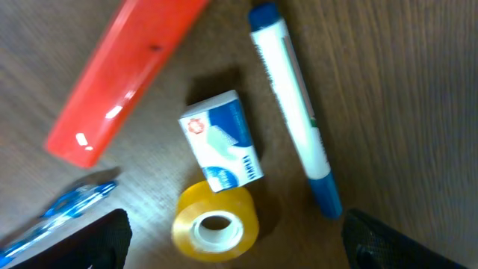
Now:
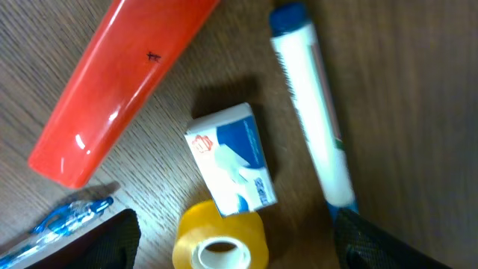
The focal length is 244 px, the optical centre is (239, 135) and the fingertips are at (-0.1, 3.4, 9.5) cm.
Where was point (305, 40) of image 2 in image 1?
[279, 34]
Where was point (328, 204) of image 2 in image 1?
[309, 179]
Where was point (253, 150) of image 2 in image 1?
[241, 130]
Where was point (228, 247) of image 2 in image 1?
[222, 223]
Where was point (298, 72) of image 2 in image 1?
[274, 61]
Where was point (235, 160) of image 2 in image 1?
[224, 139]
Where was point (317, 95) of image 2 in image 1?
[291, 80]
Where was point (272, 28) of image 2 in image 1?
[251, 24]
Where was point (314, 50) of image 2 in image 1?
[286, 42]
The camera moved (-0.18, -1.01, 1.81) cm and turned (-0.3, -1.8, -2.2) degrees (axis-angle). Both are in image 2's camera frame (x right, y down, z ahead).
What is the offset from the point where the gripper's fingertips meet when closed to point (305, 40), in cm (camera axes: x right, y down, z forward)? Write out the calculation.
Match in image 1: (279, 34)
Lens distortion: small
With the camera's turn undone = (279, 34) rotated by (0.3, 1.8, 2.2) degrees = (291, 34)
Shift in x = 291 - 305 = -14 px
Pixels from centre = 291 - 239 = 52 px
Depth = (focal length · move right - pixels from centre · move ahead) / shift = (244 · (-0.18) - 52 · 1.81) / (-14) = (-43.92 - 94.12) / (-14) = -138.04 / (-14) = 9.9 cm
Right of the camera = (x - centre x) · depth / focal length = (305 - 239) · 9.9 / 244 = 2.7 cm
Down from the camera = (y - centre y) · depth / focal length = (40 - 135) · 9.9 / 244 = -3.9 cm
Offset = (right, down, depth) - fingertips = (2.7, -3.9, 9.9) - (-0.1, 3.4, 9.5) = (2.8, -7.3, 0.4) cm
Would closing now pinch that exact spot? no
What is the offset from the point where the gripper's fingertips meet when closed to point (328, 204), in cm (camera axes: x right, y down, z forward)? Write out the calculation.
Match in image 1: (309, 179)
Lens distortion: small
With the camera's turn undone = (309, 179) rotated by (0.3, 1.8, 2.2) degrees = (316, 181)
Shift in y = 181 - 204 = -23 px
Pixels from centre = 181 - 135 = 46 px
Depth = (focal length · move down - pixels from centre · move ahead) / shift = (244 · (-1.01) - 46 · 1.81) / (-23) = (-246.44 - 83.26) / (-23) = -329.7 / (-23) = 14.3 cm
Right of the camera = (x - centre x) · depth / focal length = (328 - 239) · 14.3 / 244 = 5.2 cm
Down from the camera = (y - centre y) · depth / focal length = (204 - 135) · 14.3 / 244 = 4.0 cm
Offset = (right, down, depth) - fingertips = (5.2, 4.0, 14.3) - (-0.1, 3.4, 9.5) = (5.3, 0.6, 4.8) cm
Would closing now pinch that exact spot? no
